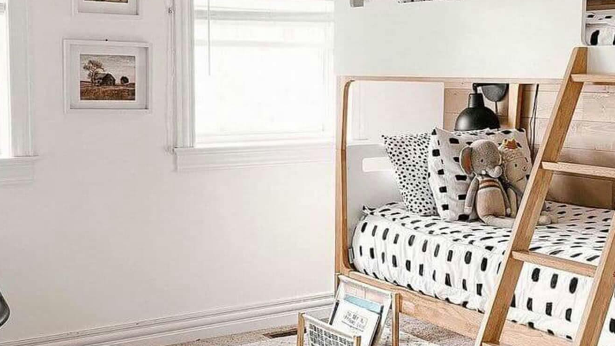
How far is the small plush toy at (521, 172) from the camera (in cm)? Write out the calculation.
Opposite edges: (506, 138), (540, 225)
Real size ≈ 37.8 cm
Size in the image = √((540 − 506)² + (225 − 138)²) = 93 px
Focal length ≈ 890 px
Depth = focal length × real size / size in the image = 890 × 37.8 / 93 = 361.7 cm
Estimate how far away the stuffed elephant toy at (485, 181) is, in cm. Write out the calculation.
Opposite edges: (485, 139), (492, 222)
Real size ≈ 32.8 cm
Size in the image = √((492 − 485)² + (222 − 139)²) = 83 px
Depth = focal length × real size / size in the image = 890 × 32.8 / 83 = 351.7 cm
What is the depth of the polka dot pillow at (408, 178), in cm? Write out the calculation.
Opposite edges: (406, 134), (412, 213)
Real size ≈ 33.3 cm
Size in the image = √((412 − 406)² + (213 − 134)²) = 79 px
Depth = focal length × real size / size in the image = 890 × 33.3 / 79 = 375.2 cm
